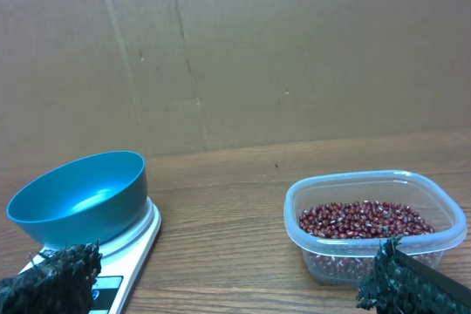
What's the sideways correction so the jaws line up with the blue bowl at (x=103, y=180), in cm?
left by 21.3 cm
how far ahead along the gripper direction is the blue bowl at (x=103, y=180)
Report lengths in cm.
31.4 cm
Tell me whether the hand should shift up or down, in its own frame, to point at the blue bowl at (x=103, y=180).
down
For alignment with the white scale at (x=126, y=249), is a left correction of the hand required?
yes
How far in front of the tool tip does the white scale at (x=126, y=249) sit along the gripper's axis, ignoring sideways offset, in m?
0.198 m
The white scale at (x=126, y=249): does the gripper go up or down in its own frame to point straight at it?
down
